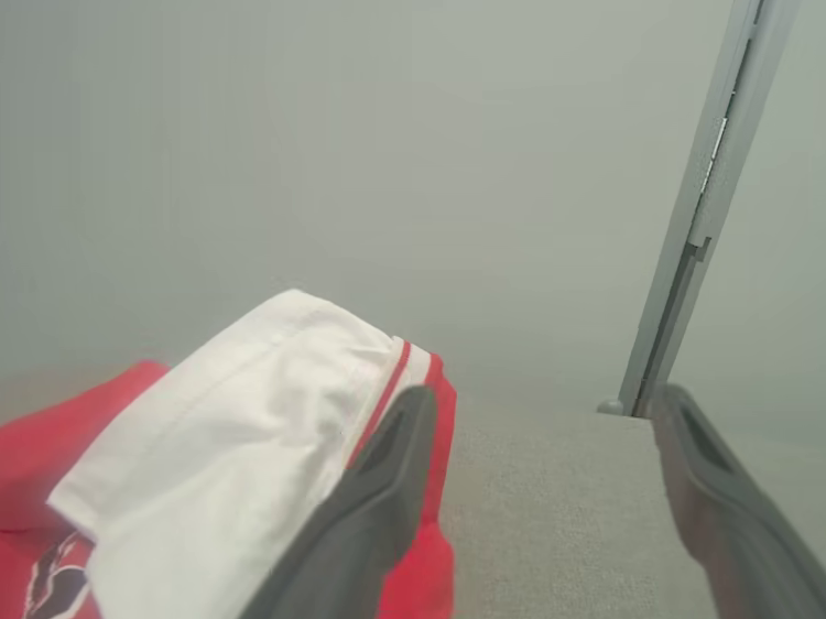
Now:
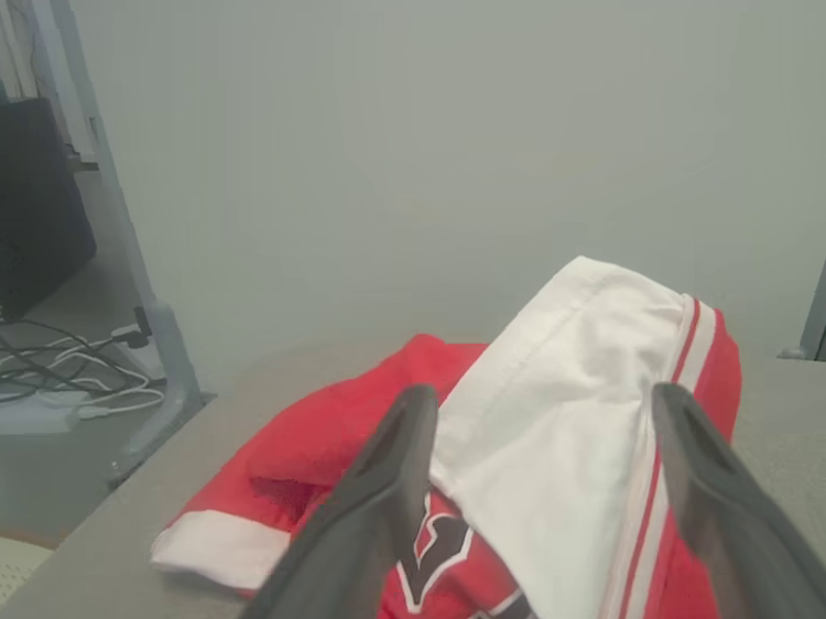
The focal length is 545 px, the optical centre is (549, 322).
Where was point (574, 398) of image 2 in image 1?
[253, 439]
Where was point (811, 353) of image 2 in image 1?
[628, 406]
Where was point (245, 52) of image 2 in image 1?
[46, 37]
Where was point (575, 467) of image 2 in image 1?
[223, 517]
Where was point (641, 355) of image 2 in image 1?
[329, 397]
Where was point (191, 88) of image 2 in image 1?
out of view
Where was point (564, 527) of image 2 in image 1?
[188, 584]
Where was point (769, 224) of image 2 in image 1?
[593, 280]
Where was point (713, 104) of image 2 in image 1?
[544, 162]
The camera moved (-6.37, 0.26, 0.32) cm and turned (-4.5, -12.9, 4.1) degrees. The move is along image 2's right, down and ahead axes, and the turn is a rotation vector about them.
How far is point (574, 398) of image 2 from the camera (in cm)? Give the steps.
In image 1: (253, 439)
Lens distortion: small
With the camera's turn undone = (253, 439) rotated by (4.5, 12.9, -4.1) degrees = (406, 401)
Disparity in x = 406 − 574 = -168 px
Pixels from centre = 406 − 549 = -143 px
Depth = (focal length × move right − pixels from centre × move ahead) / disparity = (545 × (-6.37) − (-143) × 0.32) / (-168) = (-3471.65 − (-45.76)) / (-168) = -3425.89 / (-168) = 20.4 cm
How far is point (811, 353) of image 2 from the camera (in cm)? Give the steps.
In image 1: (628, 406)
Lens distortion: small
With the camera's turn undone = (628, 406) rotated by (4.5, 12.9, -4.1) degrees = (763, 356)
Disparity in x = 763 − 811 = -48 px
Pixels from centre = 763 − 549 = 214 px
Depth = (focal length × move right − pixels from centre × move ahead) / disparity = (545 × (-6.37) − 214 × 0.32) / (-48) = (-3471.65 − 68.48) / (-48) = -3540.13 / (-48) = 73.8 cm
